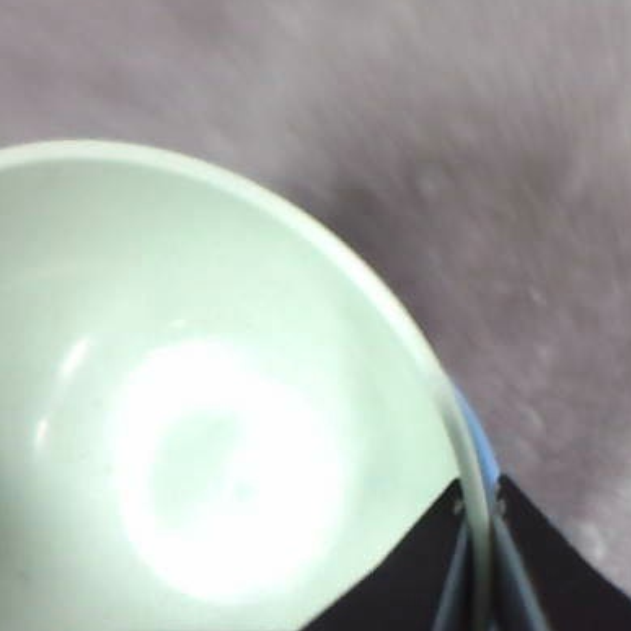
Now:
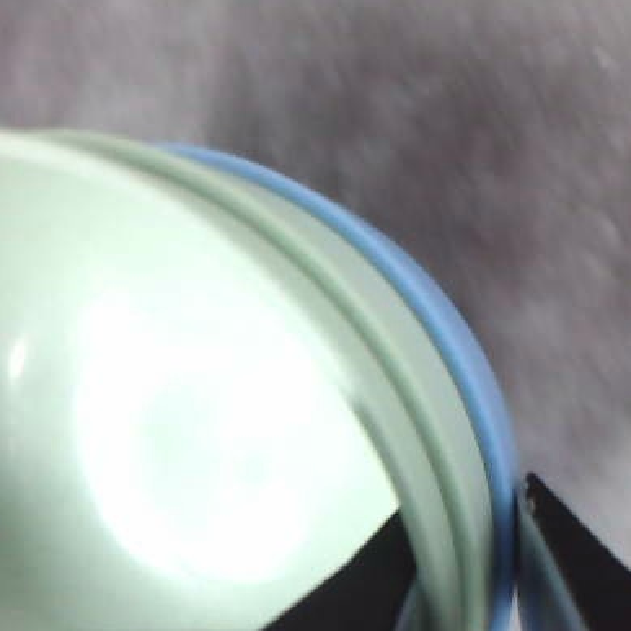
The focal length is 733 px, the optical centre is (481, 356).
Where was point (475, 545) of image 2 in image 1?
moved
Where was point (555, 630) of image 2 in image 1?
on the gripper
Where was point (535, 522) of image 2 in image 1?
on the gripper
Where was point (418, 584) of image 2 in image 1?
on the gripper
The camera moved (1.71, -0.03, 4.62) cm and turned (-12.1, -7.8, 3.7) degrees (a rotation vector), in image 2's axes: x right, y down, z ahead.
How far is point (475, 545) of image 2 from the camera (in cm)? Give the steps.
Match in image 1: it moved, so can't triangulate
Depth: about 10.4 cm
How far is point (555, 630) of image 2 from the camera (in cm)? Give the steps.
Match in image 1: it moves with the camera, so can't triangulate
Depth: about 9.3 cm
